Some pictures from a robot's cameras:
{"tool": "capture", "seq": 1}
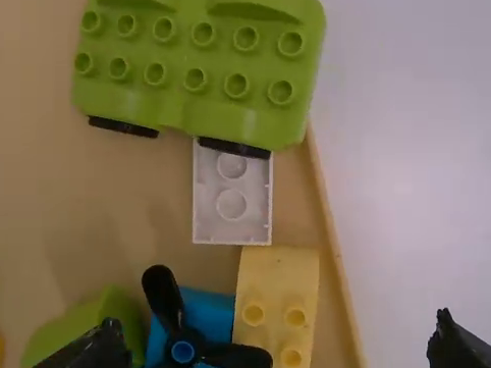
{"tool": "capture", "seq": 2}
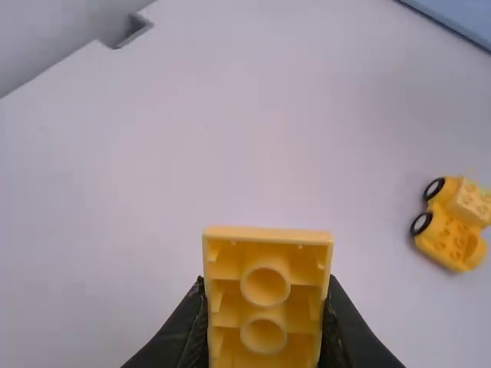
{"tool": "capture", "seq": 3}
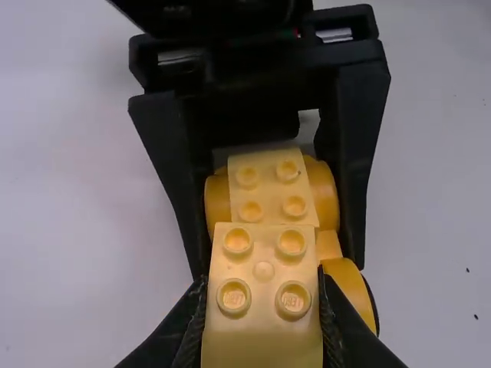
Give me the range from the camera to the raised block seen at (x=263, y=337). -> The raised block seen at (x=263, y=337) appears at a camera distance of 82 mm.
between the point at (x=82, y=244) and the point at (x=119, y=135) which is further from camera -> In terms of distance to the camera, between the point at (x=82, y=244) and the point at (x=119, y=135) the larger belongs to the point at (x=119, y=135).
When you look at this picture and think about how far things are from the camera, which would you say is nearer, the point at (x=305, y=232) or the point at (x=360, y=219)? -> Comparing the point at (x=305, y=232) with the point at (x=360, y=219), the nearer to the camera is the point at (x=305, y=232).
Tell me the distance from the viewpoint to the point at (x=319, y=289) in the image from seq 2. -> The camera depth at the point at (x=319, y=289) in the image from seq 2 is 79 mm.
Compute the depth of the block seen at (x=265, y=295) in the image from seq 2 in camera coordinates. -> Along the camera's viewing axis, the block seen at (x=265, y=295) in the image from seq 2 is 78 mm out.
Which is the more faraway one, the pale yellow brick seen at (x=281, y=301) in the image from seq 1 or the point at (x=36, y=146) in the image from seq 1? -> Of the pair the pale yellow brick seen at (x=281, y=301) in the image from seq 1 and the point at (x=36, y=146) in the image from seq 1, the one farther out is the point at (x=36, y=146) in the image from seq 1.
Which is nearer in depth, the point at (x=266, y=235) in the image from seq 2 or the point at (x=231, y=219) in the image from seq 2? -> In the depth comparison of the point at (x=266, y=235) in the image from seq 2 and the point at (x=231, y=219) in the image from seq 2, the closer one is the point at (x=266, y=235) in the image from seq 2.
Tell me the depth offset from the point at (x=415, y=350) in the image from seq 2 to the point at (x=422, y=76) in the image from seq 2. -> The range offset of the point at (x=422, y=76) in the image from seq 2 beyond the point at (x=415, y=350) in the image from seq 2 is 162 mm.
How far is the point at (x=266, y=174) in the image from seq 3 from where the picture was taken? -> The picture puts the point at (x=266, y=174) in the image from seq 3 at a depth of 120 mm.
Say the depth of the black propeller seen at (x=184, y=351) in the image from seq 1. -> The camera sees the black propeller seen at (x=184, y=351) in the image from seq 1 at a depth of 150 mm.
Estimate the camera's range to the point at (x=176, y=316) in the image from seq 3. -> From the lens, the point at (x=176, y=316) in the image from seq 3 is about 68 mm away.
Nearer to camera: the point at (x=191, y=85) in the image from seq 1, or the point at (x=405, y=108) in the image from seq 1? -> Of the point at (x=405, y=108) in the image from seq 1 and the point at (x=191, y=85) in the image from seq 1, the one nearer the lens is the point at (x=191, y=85) in the image from seq 1.
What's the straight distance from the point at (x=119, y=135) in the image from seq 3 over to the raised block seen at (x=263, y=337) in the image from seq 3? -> The segment joining the point at (x=119, y=135) in the image from seq 3 and the raised block seen at (x=263, y=337) in the image from seq 3 has a length of 154 mm.
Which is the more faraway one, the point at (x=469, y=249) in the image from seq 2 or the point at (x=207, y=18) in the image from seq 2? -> Checking the point at (x=469, y=249) in the image from seq 2 against the point at (x=207, y=18) in the image from seq 2, the farther from the camera turns out to be the point at (x=207, y=18) in the image from seq 2.
